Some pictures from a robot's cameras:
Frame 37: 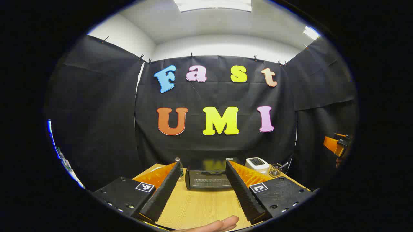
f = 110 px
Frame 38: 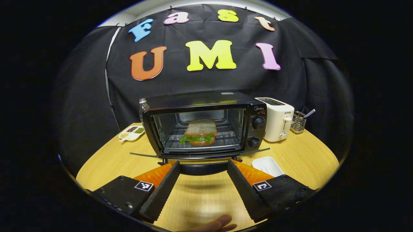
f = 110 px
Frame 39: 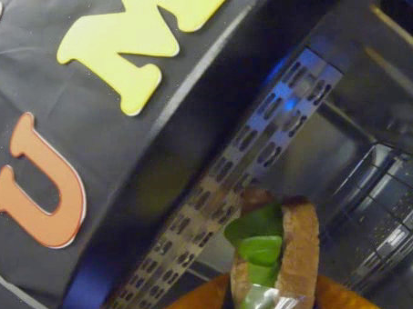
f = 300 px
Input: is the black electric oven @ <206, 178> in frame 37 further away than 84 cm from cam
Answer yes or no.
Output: no
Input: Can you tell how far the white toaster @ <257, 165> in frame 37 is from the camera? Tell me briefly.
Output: Approximately 53.3 cm.
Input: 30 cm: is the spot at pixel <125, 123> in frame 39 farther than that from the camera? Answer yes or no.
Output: yes
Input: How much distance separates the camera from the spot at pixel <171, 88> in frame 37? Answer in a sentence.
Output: It's roughly 94.6 cm from the lens.
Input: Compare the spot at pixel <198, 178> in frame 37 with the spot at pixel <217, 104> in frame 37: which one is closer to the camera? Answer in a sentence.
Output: Pretty sure it's the spot at pixel <198, 178> in frame 37.
